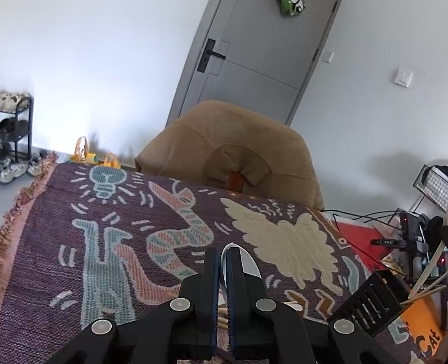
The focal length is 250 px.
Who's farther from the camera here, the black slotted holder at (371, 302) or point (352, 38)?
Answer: point (352, 38)
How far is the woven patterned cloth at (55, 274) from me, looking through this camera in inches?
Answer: 9.8 inches
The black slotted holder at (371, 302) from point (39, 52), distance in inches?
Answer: 77.9 inches
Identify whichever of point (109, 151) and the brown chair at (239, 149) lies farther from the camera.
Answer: point (109, 151)
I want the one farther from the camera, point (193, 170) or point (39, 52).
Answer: point (39, 52)
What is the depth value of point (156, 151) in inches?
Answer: 26.9 inches
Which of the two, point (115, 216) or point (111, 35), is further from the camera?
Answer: point (111, 35)
